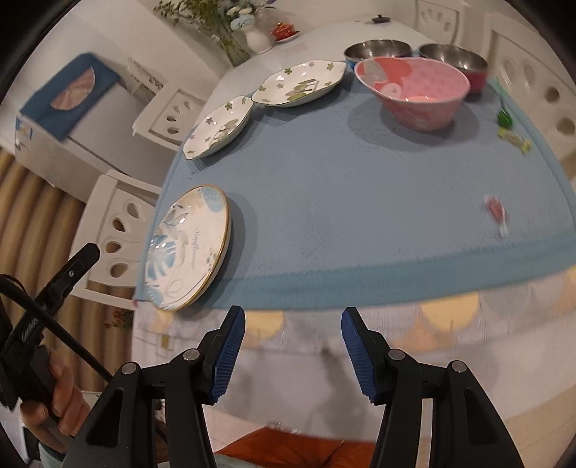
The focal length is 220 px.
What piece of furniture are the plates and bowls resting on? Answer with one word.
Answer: Table
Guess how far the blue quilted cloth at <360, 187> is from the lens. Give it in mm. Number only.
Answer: 200
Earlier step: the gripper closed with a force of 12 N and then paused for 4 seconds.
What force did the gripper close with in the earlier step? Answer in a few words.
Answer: 12 N
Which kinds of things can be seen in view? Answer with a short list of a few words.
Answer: Plates, bowls, chairs, flowers, gripper
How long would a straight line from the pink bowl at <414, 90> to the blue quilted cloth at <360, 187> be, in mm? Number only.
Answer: 171
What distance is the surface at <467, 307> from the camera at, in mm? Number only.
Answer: 131
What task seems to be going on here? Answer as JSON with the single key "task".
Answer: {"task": "handling or arranging dishes"}
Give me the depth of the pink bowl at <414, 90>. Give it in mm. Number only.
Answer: 190
